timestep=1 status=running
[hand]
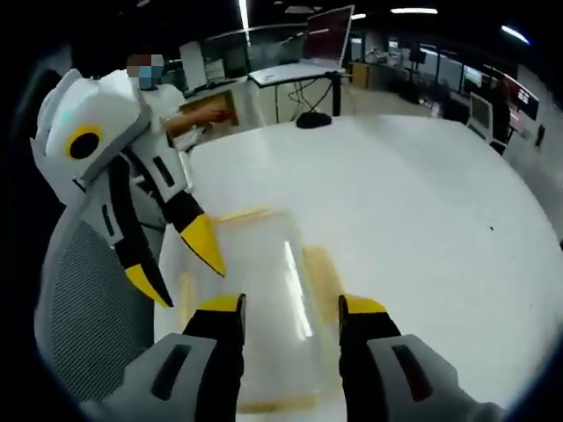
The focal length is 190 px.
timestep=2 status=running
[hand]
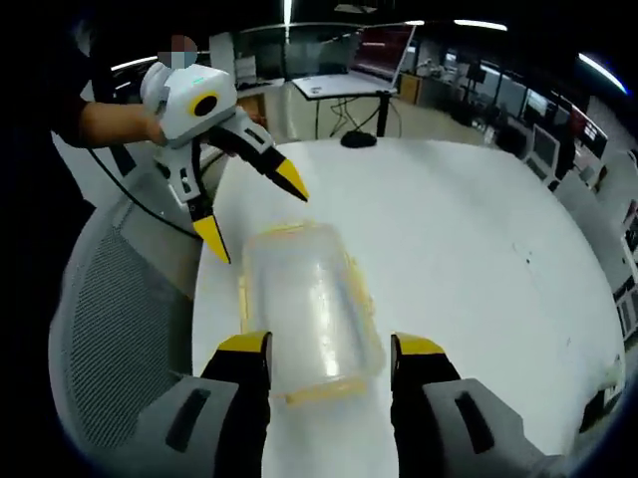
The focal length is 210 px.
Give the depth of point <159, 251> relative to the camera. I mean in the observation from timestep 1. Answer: Somewhere near 0.26 metres.
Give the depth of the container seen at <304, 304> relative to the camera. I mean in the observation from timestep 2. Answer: Roughly 0.25 metres from the viewpoint.
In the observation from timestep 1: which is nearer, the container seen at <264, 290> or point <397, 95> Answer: The container seen at <264, 290>, I think.
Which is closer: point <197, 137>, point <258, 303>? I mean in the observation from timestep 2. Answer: Point <197, 137> is in front.
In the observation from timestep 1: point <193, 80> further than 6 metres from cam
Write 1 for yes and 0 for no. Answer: 0
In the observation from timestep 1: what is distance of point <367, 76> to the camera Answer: Approximately 3.21 metres.
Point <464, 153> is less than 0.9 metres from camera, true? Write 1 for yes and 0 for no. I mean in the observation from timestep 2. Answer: 1
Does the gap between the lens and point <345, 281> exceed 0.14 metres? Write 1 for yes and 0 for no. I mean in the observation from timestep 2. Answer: 1
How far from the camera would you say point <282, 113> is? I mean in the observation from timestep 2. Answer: Point <282, 113> sits about 2.04 metres away.
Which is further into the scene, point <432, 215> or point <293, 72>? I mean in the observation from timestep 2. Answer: Point <293, 72> is further.
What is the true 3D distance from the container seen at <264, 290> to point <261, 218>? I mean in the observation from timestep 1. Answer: Close to 0.11 metres.
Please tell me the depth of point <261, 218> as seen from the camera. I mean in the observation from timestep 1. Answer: I'd estimate 0.27 metres.
